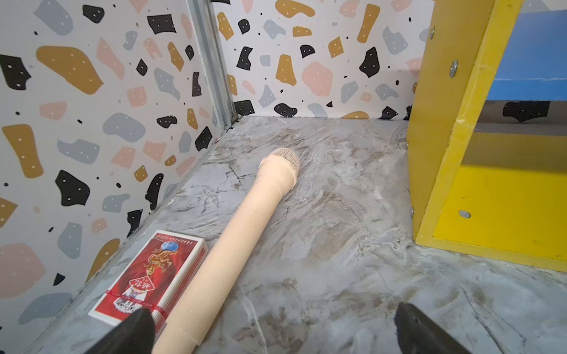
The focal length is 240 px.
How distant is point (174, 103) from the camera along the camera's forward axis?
415 millimetres

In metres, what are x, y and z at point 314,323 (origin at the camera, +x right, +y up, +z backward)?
(0.024, -0.107, -0.189)

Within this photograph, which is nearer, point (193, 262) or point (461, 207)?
point (193, 262)

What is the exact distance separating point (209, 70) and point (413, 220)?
0.43 m

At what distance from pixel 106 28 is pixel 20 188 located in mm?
199

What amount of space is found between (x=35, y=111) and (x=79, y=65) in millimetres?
70

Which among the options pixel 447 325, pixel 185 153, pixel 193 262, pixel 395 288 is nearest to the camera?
pixel 447 325

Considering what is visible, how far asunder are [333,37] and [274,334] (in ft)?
1.37

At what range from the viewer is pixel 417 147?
27.6 cm

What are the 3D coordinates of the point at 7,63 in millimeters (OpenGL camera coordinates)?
(-254, 98, -220)

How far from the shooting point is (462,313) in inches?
7.34

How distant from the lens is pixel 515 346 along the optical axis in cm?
16.8

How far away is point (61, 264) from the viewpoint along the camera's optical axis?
26.5 cm

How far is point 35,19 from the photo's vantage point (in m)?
0.24

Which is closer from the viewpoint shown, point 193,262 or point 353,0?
point 193,262

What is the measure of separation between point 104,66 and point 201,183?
179 mm

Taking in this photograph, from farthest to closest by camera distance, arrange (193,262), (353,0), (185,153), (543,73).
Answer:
(185,153) → (353,0) → (193,262) → (543,73)

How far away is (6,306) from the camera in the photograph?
0.728 ft

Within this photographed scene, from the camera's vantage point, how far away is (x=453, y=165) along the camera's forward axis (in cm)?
18.0

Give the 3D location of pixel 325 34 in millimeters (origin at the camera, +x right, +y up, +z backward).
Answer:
(70, 224, -423)

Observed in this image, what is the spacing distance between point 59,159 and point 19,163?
0.03m

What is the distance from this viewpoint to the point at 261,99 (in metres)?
0.52

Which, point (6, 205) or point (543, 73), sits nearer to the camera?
point (543, 73)
